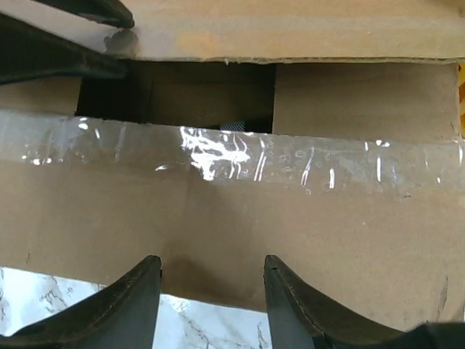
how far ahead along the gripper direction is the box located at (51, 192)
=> 1.5 in
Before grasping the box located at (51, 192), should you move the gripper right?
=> no
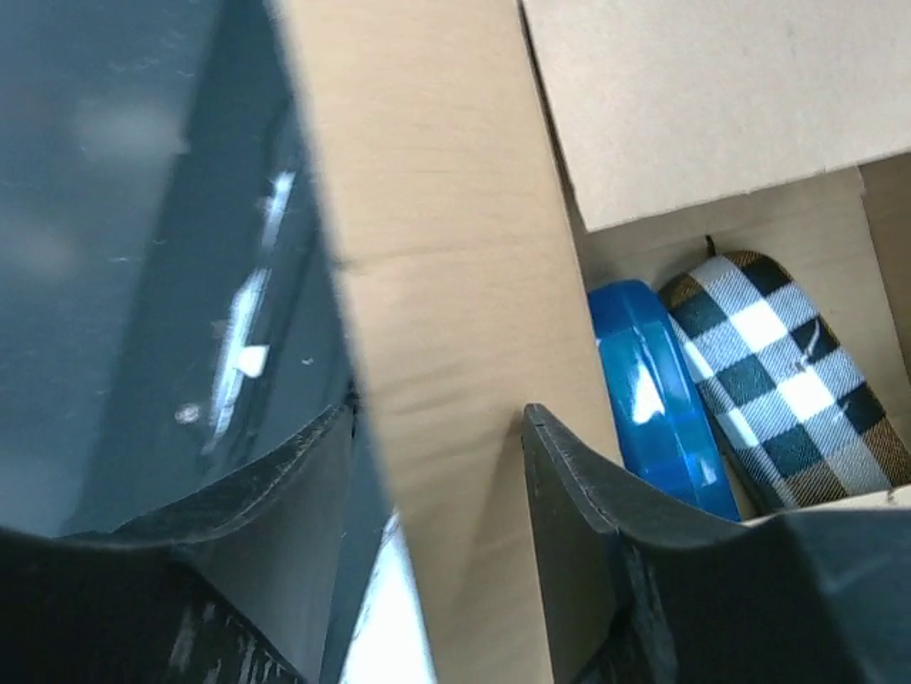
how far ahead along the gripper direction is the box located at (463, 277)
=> 0.9 in
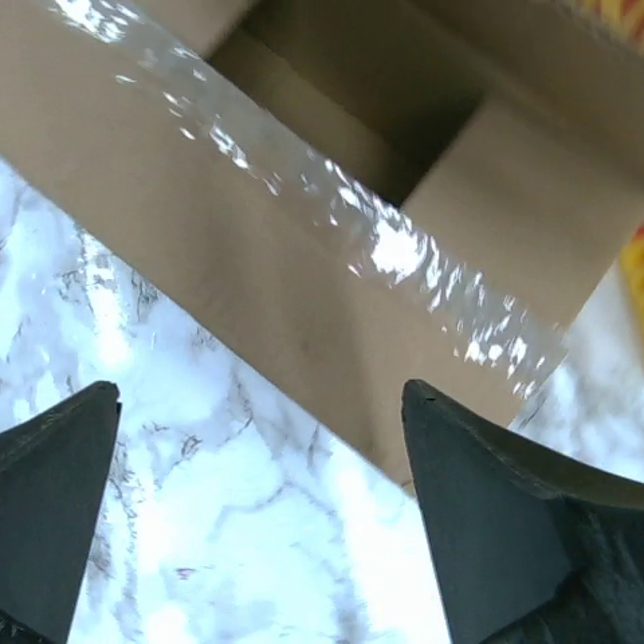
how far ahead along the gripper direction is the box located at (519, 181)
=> 3.8 in
